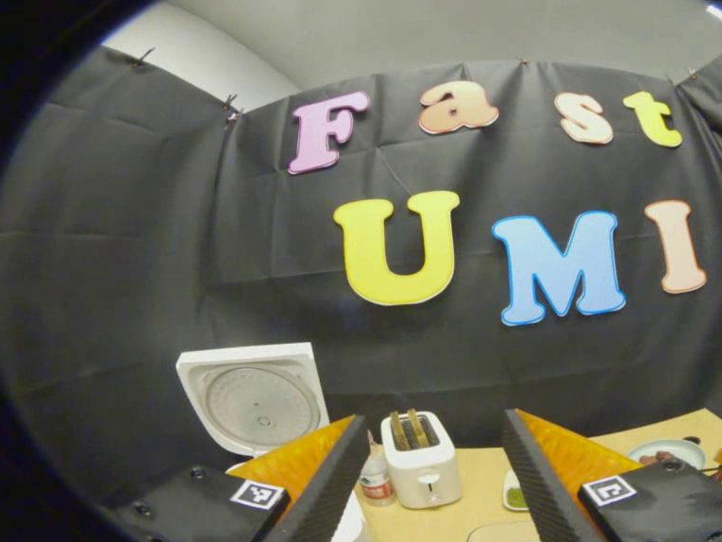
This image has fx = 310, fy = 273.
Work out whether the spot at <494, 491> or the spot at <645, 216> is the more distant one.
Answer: The spot at <645, 216>.
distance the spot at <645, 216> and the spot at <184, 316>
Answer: 1.50m.
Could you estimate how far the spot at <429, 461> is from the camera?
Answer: 0.43m.
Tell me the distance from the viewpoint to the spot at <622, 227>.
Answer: 0.59m.
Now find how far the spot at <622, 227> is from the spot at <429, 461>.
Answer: 0.83m.
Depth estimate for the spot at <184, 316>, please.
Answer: 0.91m.
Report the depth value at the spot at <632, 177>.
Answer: 0.58m.
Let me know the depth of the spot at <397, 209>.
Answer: 0.85m.
